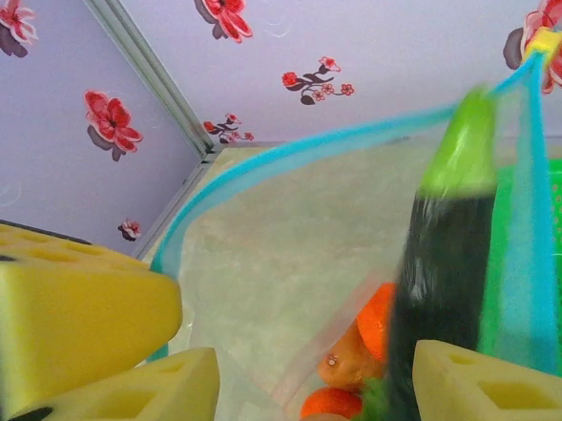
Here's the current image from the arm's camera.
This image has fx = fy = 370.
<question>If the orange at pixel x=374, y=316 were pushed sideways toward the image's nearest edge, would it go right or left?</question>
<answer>Right</answer>
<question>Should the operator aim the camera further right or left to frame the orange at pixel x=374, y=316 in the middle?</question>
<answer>Right</answer>
